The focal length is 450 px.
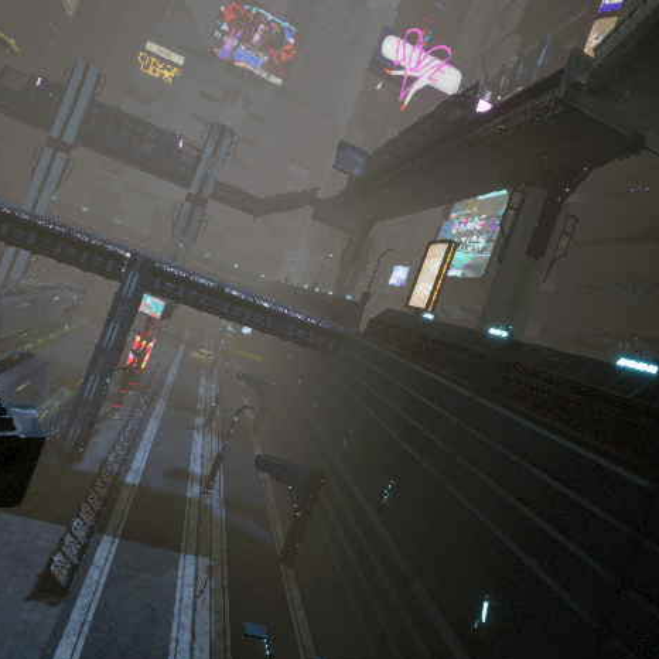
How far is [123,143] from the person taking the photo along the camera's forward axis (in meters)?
44.7

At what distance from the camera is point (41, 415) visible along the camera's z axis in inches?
1177

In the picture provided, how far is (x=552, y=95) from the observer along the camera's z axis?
17114 mm

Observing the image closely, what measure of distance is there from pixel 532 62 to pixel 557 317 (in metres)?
25.6

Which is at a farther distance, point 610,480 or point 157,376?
point 157,376

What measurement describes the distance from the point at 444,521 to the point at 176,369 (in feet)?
143

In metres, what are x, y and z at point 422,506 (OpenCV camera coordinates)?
(3.03, 5.81, 15.71)

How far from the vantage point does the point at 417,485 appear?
16.0m

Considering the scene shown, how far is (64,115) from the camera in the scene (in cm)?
4186

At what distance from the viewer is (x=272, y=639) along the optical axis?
61.2 ft

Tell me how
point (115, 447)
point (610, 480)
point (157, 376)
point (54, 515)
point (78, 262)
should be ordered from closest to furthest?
point (610, 480) < point (54, 515) < point (78, 262) < point (115, 447) < point (157, 376)

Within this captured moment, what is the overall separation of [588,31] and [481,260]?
20.8m

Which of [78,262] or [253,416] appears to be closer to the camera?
[78,262]

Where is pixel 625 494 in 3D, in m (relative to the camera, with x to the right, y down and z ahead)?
(5.75, 3.16, 9.39)

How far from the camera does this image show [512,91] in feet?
126

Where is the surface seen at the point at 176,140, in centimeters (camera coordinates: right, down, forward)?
(-1631, -2012, 4581)

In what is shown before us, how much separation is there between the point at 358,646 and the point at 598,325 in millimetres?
19479

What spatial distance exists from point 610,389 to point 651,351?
15043mm

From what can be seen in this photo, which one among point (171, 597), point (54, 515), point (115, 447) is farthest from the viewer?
point (115, 447)

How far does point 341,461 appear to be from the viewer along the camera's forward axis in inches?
919

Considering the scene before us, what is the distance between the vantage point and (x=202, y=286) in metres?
25.0

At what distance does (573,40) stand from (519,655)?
4374 centimetres

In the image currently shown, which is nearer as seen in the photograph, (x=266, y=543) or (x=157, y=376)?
(x=266, y=543)
